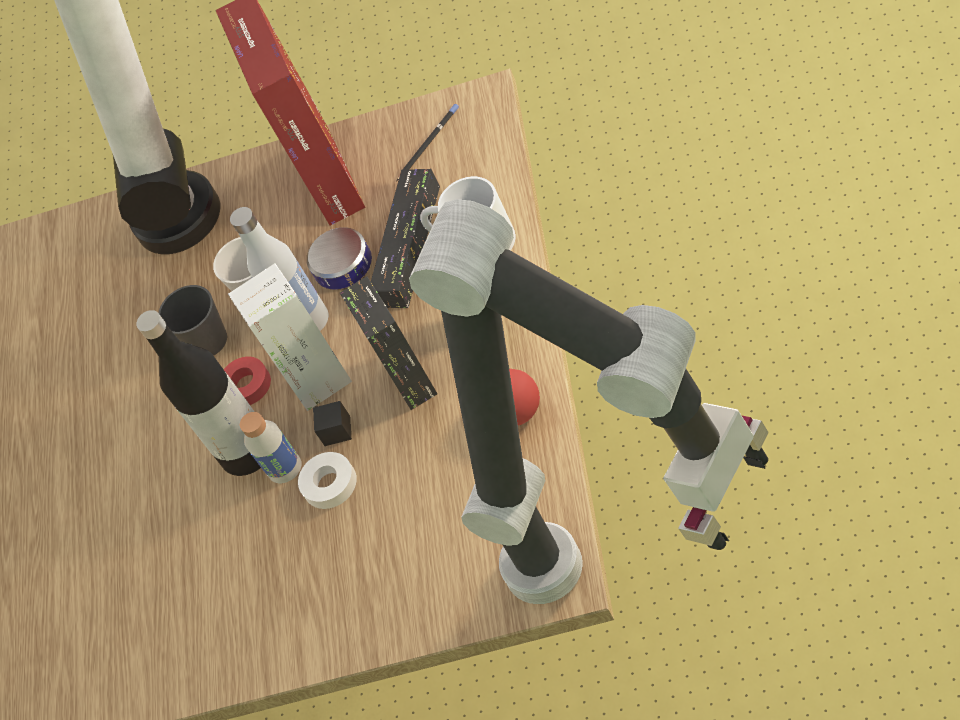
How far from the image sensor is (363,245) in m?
2.68

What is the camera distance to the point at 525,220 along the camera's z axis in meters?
2.67

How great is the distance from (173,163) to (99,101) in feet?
0.56

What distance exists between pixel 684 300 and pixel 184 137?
1146 millimetres

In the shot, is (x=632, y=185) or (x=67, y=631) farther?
(x=632, y=185)

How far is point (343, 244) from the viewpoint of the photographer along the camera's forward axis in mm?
2692

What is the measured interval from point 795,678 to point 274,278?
1.01 meters

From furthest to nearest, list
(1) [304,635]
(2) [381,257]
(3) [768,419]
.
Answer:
1. (3) [768,419]
2. (2) [381,257]
3. (1) [304,635]

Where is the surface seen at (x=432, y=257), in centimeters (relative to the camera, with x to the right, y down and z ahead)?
(-4.2, -9.1, 176.3)

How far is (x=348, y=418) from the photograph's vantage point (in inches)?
100.78

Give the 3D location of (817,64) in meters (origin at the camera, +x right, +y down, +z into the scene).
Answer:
(0.601, -0.526, 3.550)

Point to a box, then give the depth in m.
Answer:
(290, 336), 2.488 m

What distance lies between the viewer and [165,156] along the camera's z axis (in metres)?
2.73

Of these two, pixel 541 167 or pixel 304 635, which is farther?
pixel 541 167

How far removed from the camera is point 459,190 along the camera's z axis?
2629 mm

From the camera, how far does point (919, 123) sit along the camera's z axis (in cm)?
340.9

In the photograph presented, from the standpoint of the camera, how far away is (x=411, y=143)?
2.81 m

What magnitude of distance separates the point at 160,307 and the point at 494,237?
0.99 meters
